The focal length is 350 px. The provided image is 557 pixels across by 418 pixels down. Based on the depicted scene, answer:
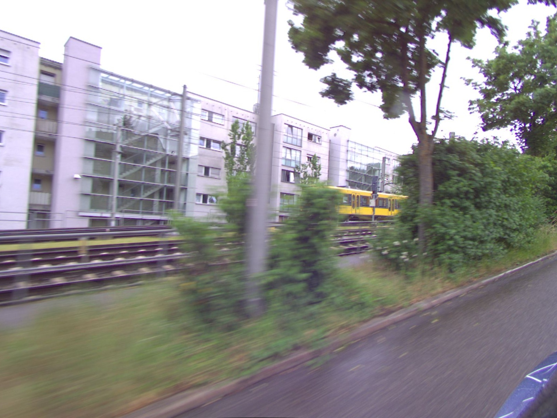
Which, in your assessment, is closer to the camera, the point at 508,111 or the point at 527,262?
the point at 527,262

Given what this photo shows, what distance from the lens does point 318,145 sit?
45.9m

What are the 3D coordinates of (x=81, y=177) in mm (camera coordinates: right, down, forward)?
(-15141, -2337, 25750)

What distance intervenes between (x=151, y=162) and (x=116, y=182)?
588cm

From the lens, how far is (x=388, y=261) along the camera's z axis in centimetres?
716

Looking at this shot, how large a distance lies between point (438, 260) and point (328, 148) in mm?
41390

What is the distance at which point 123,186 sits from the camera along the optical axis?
3126cm

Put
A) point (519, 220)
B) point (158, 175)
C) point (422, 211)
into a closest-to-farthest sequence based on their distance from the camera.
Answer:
point (422, 211)
point (519, 220)
point (158, 175)

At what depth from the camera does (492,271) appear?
7.79m

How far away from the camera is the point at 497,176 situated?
26.6 ft

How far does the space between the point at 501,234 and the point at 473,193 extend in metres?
1.98

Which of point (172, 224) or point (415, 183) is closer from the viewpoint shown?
point (172, 224)

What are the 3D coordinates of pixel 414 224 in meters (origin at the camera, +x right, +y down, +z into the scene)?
(3.19, 0.35, 8.35)

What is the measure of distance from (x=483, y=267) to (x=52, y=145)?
30.6 metres

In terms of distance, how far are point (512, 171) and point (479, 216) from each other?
2.19 metres

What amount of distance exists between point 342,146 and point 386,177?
40.5 m

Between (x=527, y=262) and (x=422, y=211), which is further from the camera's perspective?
(x=527, y=262)

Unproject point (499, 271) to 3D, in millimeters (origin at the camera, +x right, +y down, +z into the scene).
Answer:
(4826, 1319, 7853)

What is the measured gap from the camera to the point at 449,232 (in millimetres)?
7124

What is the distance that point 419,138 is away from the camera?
25.7 feet

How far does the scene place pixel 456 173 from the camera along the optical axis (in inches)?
308

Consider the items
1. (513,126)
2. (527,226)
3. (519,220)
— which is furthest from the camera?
(513,126)

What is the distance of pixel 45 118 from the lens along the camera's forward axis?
25483mm
